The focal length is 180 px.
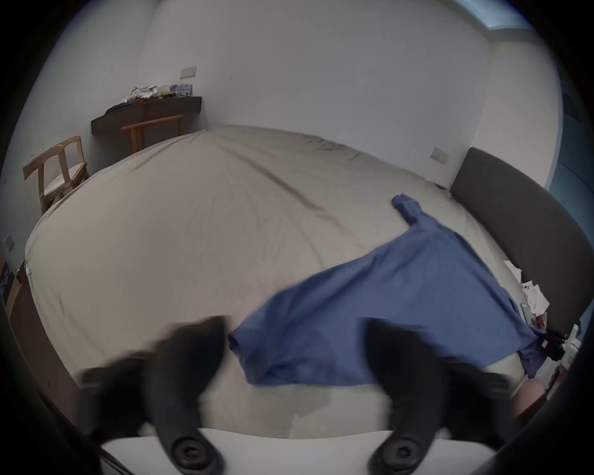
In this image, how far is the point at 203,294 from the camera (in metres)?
0.174

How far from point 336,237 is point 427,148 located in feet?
4.644

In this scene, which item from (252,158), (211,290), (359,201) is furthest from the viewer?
(252,158)

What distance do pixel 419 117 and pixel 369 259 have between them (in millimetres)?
1399

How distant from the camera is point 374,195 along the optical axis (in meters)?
0.498

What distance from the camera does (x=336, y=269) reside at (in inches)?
9.20

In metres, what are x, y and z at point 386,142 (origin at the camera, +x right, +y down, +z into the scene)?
(0.671, -0.726, 1.097)

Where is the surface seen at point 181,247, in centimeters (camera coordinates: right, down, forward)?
(-16.3, 1.3, 21.3)

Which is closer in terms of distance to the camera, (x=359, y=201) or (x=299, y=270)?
(x=299, y=270)

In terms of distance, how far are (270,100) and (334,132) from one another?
1.758 ft

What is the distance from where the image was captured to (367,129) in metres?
1.067

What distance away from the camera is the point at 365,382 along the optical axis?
131 millimetres

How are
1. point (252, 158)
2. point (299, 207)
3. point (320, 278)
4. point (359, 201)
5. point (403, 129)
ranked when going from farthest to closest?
point (403, 129) > point (252, 158) > point (359, 201) > point (299, 207) > point (320, 278)

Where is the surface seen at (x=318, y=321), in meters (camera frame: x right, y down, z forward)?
(0.022, 0.090, 0.175)

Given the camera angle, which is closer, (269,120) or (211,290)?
(211,290)

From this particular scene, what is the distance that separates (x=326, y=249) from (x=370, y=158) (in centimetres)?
106.5

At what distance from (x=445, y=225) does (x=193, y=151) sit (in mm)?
967

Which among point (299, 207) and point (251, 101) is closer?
point (299, 207)

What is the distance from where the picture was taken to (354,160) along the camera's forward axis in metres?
0.848

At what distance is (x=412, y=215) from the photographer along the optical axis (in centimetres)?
41.8

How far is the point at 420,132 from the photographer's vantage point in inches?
38.51

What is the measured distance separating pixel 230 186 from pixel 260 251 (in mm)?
205

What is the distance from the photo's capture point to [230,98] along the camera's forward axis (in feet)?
3.334
